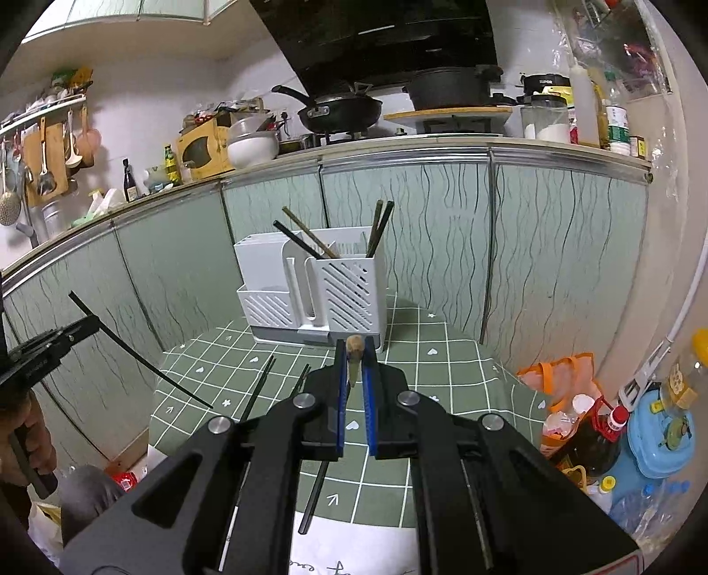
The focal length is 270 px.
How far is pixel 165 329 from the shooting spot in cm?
75.4

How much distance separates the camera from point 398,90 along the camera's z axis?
984 millimetres

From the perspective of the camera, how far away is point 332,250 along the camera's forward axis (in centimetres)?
43.4

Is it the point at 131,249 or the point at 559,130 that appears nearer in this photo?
the point at 559,130

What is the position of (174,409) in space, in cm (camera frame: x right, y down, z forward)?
(-28.3, 20.2, 33.1)

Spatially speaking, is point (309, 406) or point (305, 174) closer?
point (309, 406)

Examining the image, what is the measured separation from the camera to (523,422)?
11.07 inches

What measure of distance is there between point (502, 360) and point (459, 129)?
739mm

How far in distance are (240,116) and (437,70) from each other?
34.57 inches

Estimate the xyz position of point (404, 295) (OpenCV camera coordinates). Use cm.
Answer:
(15.1, 3.6, 76.3)

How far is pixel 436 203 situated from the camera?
0.608m

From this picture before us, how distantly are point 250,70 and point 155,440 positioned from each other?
181.1 cm

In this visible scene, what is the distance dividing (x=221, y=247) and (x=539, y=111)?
112.0cm

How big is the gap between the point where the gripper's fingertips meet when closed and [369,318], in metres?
0.267

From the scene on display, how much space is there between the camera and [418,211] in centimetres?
63.8

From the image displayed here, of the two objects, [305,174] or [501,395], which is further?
[305,174]

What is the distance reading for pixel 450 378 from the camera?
35.0 centimetres

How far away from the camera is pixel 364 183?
665 mm

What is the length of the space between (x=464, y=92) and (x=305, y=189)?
22.83 inches

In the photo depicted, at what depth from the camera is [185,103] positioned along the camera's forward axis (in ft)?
3.564

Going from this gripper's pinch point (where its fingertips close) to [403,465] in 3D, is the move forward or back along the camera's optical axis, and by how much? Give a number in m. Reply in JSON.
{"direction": "forward", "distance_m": 0.115}

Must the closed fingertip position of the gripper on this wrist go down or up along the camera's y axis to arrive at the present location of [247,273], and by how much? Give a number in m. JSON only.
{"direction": "up", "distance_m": 0.052}

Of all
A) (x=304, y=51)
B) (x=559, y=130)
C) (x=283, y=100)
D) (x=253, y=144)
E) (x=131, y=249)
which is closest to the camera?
(x=559, y=130)

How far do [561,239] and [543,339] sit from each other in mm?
282

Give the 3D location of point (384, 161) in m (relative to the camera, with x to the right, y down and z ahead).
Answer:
(0.081, -0.296, 0.616)

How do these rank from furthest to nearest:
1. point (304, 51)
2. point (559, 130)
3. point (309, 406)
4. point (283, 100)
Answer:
point (283, 100) > point (304, 51) > point (559, 130) > point (309, 406)

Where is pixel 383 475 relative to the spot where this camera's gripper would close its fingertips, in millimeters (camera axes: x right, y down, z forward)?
(33, 170, 108)
